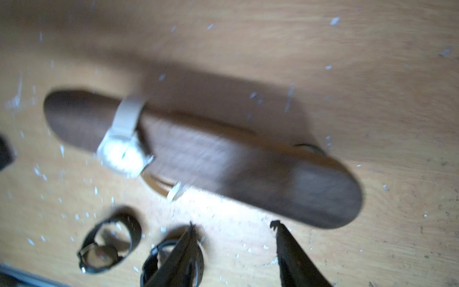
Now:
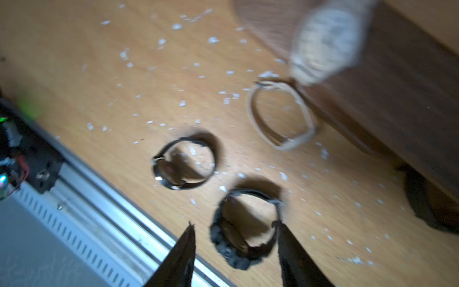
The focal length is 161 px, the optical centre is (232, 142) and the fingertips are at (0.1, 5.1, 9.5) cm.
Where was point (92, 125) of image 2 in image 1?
[32, 240]
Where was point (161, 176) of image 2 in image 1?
[85, 268]
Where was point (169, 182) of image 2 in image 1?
[94, 269]
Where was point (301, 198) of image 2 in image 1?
[214, 227]
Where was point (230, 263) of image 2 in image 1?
out of view
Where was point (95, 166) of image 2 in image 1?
[47, 275]
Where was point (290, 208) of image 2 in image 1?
[210, 240]
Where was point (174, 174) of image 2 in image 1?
[109, 254]
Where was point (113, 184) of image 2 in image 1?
[68, 285]
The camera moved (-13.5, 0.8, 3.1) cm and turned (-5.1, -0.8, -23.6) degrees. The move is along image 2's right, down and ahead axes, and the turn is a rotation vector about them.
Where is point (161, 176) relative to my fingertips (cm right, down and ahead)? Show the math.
In image 1: (85, 268)
Lens distortion: small
Corrected for the turn = (85, 268) rotated by (5.1, 0.8, 23.6) degrees = (63, 182)
Shift in x = 63 − 161 = -98 px
Pixels from centre = 63 − 232 = -169 px
Depth = (focal length × move right − pixels from centre × move ahead) ÷ shift = (161 × (-13.5) − (-169) × 3.1) ÷ (-98) = (-2173.5 − (-523.9)) ÷ (-98) = -1649.6 ÷ (-98) = 16.8 cm
Right of the camera ≈ -7.5 cm
Down from the camera ≈ 3.4 cm
Offset = (right, down, depth) − fingertips = (-7.5, 3.4, 16.8) − (0.1, 5.1, 9.5) = (-7.6, -1.7, 7.3) cm
Is that point where the fingertips would close? no
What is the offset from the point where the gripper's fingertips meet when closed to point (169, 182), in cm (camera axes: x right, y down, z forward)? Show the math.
In image 1: (94, 269)
Lens distortion: small
Corrected for the turn = (94, 269) rotated by (5.1, 0.8, 23.6) degrees = (70, 186)
Shift in x = 70 − 169 = -99 px
Pixels from centre = 70 − 232 = -162 px
Depth = (focal length × move right − pixels from centre × move ahead) ÷ shift = (161 × (-13.5) − (-162) × 3.1) ÷ (-99) = (-2173.5 − (-502.2)) ÷ (-99) = -1671.3 ÷ (-99) = 16.9 cm
Right of the camera ≈ -6.7 cm
Down from the camera ≈ 4.0 cm
Offset = (right, down, depth) − fingertips = (-6.7, 4.0, 16.9) − (0.1, 5.1, 9.5) = (-6.8, -1.1, 7.4) cm
Is that point where the fingertips would close? no
